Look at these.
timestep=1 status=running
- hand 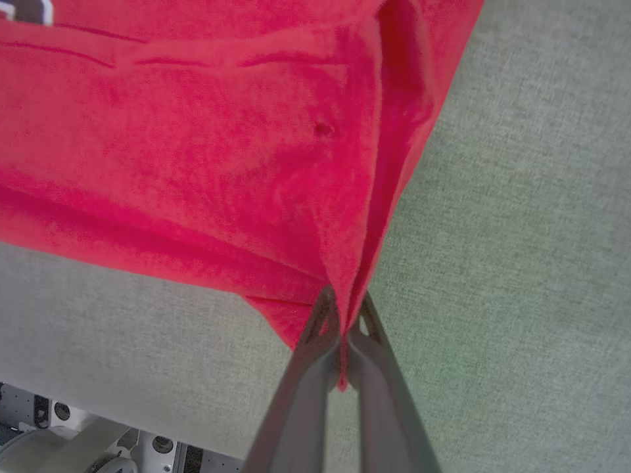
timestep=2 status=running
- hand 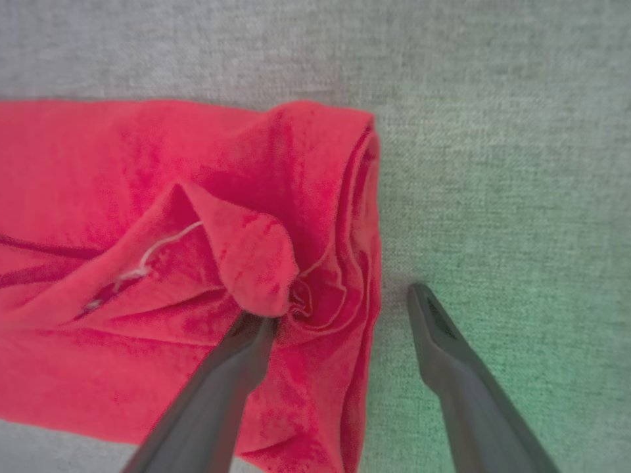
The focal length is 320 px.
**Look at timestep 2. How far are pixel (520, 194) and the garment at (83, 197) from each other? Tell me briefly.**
Estimated: 12.4 centimeters.

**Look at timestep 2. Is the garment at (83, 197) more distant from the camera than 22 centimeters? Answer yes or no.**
no

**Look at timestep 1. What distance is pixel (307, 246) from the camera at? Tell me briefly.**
That's 11.9 centimeters.

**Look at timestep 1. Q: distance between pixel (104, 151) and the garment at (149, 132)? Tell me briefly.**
About 2.0 centimeters, straight-line.

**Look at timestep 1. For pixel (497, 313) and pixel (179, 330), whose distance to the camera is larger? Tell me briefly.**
Pixel (179, 330) is the farther one.

